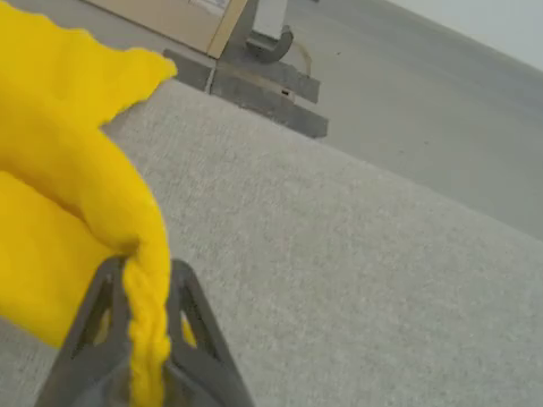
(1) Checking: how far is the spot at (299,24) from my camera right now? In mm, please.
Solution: 944 millimeters
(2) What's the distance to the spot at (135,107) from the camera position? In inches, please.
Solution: 8.9 inches
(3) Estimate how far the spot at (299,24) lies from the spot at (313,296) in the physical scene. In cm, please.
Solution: 80.2 centimeters
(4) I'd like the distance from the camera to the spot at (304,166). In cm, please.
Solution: 25.5 centimeters
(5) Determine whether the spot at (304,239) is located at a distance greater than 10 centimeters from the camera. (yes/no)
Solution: Yes
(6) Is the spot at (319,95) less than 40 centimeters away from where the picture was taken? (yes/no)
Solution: No
